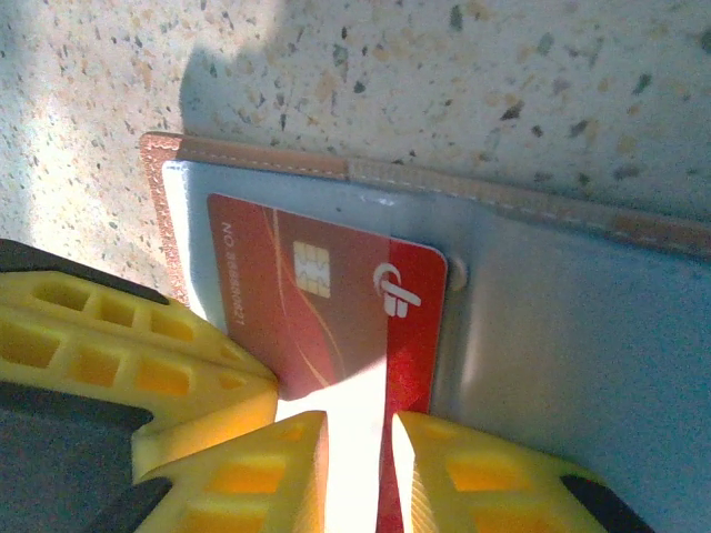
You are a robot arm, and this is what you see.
Which is further off, the spot at pixel (376, 245) or the spot at pixel (106, 60)?
[a] the spot at pixel (376, 245) [b] the spot at pixel (106, 60)
b
Under 8 in from the camera, the spot at pixel (67, 113)?
[a] Yes [b] No
a
Tell me the distance from the viewpoint to the spot at pixel (562, 356).
[a] 1.5 in [b] 2.6 in
b
